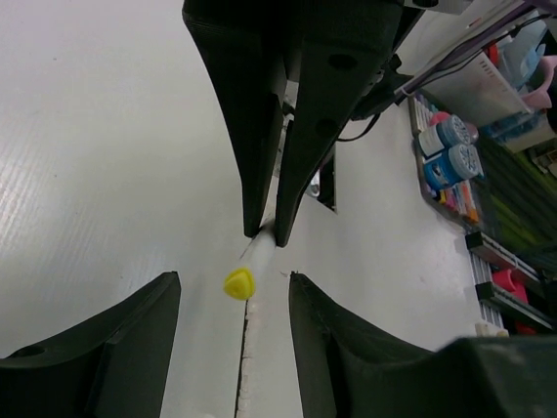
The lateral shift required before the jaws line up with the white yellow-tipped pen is 0.005 meters right.
